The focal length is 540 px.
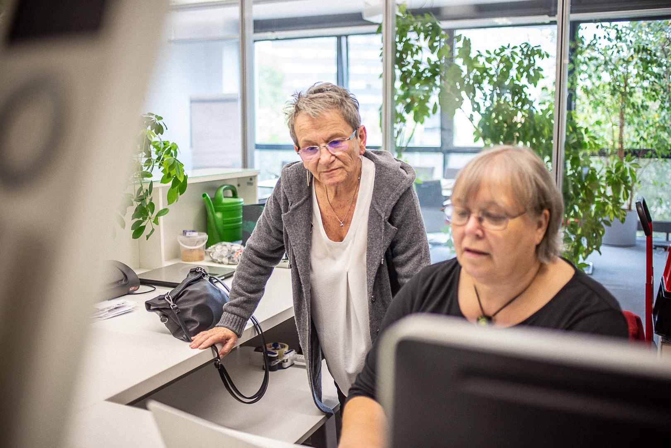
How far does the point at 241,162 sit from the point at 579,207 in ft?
8.38

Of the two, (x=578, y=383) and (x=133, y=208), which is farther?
(x=133, y=208)

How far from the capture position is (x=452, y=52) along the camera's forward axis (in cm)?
359

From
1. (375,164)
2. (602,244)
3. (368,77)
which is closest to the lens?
(375,164)

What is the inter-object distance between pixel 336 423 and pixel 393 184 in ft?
3.10

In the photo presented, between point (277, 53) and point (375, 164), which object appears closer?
point (375, 164)

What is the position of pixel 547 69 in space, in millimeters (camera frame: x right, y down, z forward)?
(1329, -966, 3381)

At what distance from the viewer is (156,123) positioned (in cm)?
220

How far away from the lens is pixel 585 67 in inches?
132

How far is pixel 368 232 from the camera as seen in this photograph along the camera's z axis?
5.03ft

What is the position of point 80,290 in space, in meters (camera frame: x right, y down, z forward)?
(-0.13, 0.03, 0.28)

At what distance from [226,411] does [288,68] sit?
323 centimetres

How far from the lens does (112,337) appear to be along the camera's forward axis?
1.63m

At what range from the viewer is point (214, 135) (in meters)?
4.31

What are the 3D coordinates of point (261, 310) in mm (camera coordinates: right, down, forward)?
(-255, 298, 1865)

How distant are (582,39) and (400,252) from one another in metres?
2.55

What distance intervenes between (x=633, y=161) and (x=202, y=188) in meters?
2.63

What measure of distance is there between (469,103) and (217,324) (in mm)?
2561

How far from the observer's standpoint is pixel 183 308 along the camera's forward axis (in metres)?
1.62

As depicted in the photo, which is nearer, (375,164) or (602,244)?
(375,164)

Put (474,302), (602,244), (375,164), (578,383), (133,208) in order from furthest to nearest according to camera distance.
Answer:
(602,244) → (133,208) → (375,164) → (474,302) → (578,383)

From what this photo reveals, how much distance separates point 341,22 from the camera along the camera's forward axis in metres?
4.27

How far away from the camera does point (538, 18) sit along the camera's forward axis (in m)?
3.39
